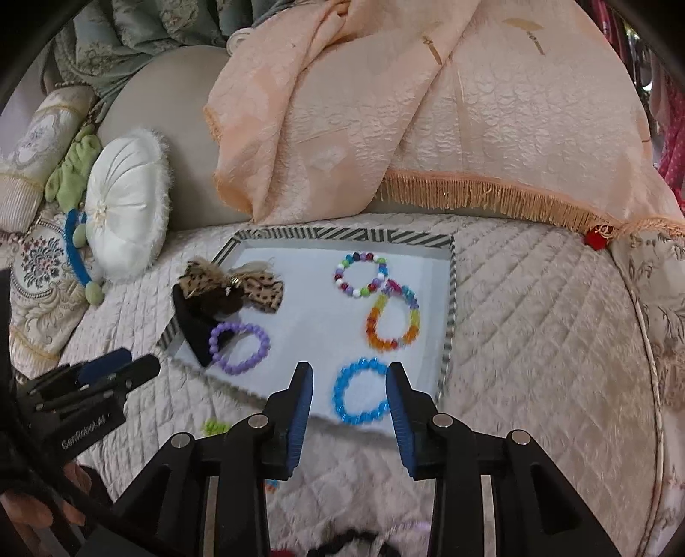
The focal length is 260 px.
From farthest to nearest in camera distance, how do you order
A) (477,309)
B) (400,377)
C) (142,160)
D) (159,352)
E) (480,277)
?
(142,160), (159,352), (480,277), (477,309), (400,377)

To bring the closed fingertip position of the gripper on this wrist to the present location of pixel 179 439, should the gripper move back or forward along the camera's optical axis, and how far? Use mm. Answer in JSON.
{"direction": "back", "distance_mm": 65}

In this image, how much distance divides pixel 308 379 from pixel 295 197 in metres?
0.378

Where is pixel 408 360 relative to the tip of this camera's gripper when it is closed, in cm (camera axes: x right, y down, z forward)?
(5.9, 1.6, 10.9)

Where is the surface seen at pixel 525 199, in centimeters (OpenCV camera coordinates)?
(26.4, -15.4, 29.9)

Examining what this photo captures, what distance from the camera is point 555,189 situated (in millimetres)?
272

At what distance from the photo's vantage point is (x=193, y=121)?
15.11 inches

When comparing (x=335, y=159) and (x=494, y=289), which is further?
(x=335, y=159)

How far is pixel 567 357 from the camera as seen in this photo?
0.640 feet

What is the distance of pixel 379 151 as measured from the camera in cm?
30.5

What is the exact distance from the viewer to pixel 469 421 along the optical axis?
0.625ft

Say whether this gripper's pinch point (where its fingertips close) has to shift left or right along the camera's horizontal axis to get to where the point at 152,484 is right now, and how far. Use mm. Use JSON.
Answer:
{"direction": "left", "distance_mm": 55}

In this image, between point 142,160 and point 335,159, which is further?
point 142,160

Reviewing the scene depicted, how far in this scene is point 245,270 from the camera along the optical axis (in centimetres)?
32.4

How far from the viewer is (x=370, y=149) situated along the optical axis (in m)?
0.309

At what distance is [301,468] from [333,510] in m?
0.047

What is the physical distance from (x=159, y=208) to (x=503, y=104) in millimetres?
626

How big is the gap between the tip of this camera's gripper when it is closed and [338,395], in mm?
108

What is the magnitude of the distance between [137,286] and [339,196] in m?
0.477

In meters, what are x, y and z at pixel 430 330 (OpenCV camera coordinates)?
(0.086, 0.027, 0.253)

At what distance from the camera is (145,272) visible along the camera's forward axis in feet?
1.582

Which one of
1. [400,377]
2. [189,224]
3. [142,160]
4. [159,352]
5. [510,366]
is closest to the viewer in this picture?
[400,377]

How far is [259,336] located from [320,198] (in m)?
0.237

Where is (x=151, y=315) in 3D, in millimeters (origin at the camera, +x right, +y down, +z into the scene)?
(-343, 20, 380)

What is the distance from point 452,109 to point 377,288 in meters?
0.256

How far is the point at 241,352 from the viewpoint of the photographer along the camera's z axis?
28.5cm

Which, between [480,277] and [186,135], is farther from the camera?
[186,135]
